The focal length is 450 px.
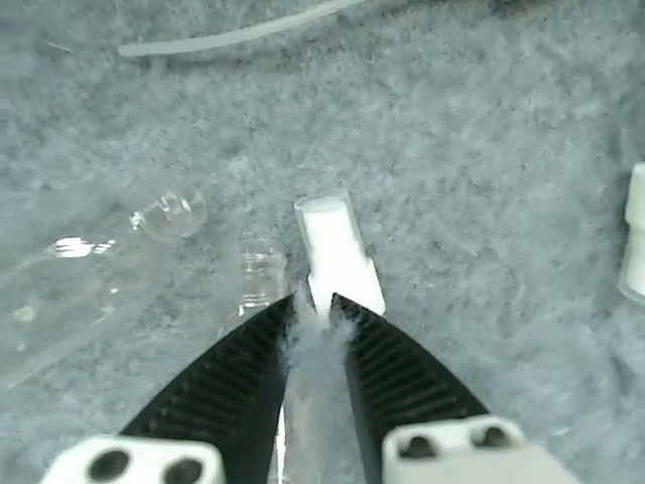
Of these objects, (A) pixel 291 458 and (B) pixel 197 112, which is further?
(A) pixel 291 458

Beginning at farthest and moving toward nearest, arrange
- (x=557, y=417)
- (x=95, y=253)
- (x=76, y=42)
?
(x=557, y=417) → (x=95, y=253) → (x=76, y=42)

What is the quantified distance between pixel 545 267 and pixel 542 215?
0.065 feet

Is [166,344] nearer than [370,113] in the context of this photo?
No

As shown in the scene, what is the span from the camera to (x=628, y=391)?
0.179 metres

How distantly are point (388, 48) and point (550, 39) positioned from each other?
0.161 ft

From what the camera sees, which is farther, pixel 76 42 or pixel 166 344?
pixel 166 344

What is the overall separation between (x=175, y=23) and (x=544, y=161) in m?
0.124

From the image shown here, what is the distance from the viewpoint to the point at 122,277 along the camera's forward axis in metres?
0.164

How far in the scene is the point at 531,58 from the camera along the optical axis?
0.460 ft

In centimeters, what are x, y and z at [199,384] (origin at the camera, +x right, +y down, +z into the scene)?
(-2.6, 3.0, 9.5)

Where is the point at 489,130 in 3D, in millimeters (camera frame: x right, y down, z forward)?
(54, -36, 147)

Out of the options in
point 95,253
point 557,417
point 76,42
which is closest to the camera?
point 76,42

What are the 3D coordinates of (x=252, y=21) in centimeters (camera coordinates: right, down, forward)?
(-2.1, -6.6, 13.7)

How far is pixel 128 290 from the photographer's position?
0.166 metres

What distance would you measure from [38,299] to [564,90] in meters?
0.194

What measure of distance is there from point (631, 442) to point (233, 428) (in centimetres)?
18.3

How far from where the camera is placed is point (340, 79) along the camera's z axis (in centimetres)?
14.2

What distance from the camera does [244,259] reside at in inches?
6.38

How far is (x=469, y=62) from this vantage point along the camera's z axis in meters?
0.140

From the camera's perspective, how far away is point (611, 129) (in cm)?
14.7

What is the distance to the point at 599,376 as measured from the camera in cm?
17.7

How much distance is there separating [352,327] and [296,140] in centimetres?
6.6
